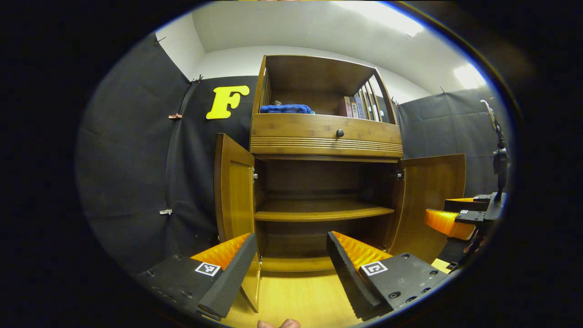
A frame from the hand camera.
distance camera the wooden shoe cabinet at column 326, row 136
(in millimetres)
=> 439
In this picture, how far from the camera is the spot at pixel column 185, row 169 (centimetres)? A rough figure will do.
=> 78
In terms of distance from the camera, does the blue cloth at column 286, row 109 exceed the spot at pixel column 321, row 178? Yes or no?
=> No.
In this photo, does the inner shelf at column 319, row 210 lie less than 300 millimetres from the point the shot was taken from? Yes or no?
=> No.
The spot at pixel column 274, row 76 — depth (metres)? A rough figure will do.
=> 0.65
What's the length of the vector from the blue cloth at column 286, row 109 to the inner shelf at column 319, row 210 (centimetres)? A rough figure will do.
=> 46
